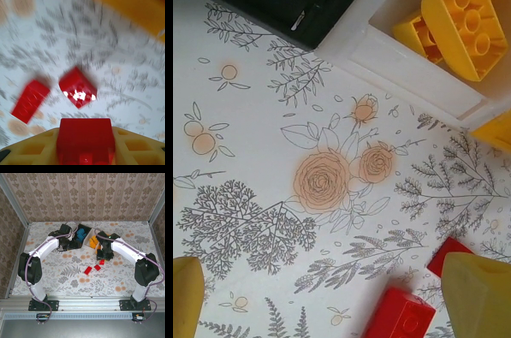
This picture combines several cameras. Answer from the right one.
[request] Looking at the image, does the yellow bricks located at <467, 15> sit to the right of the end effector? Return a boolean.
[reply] True
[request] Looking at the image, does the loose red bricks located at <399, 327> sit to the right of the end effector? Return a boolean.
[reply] True
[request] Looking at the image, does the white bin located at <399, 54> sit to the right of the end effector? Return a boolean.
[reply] True
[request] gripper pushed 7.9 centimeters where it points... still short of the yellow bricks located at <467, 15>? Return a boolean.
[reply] True
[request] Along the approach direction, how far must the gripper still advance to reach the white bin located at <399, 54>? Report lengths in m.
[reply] 0.111 meters.
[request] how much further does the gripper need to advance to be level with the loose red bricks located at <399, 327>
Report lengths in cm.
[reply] 8.5 centimeters.
